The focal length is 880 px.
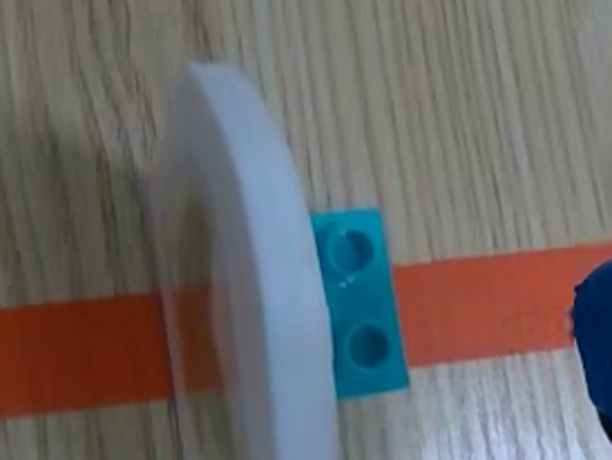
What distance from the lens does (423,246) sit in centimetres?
17.3

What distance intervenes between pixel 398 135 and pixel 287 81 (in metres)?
0.025

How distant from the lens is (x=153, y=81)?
6.70 inches

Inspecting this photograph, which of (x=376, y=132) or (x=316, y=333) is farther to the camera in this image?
(x=376, y=132)

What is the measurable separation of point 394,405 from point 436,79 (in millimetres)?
67

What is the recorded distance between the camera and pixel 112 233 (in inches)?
6.43

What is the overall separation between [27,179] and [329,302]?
6.2 cm

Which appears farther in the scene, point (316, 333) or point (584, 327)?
point (584, 327)

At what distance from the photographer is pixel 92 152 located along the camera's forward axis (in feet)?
0.543

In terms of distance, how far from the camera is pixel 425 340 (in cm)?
16.9

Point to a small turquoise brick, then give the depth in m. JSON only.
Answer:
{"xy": [354, 302], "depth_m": 0.146}

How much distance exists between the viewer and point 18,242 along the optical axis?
16.0 cm

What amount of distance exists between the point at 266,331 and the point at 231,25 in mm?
107

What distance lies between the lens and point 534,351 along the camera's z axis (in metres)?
0.173

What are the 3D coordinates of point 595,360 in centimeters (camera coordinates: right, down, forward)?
(3.5, 1.6, 10.5)

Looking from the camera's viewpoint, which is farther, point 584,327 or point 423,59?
point 423,59

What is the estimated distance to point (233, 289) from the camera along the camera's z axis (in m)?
0.088

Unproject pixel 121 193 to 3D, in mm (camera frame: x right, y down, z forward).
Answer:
(-35, -7, 165)
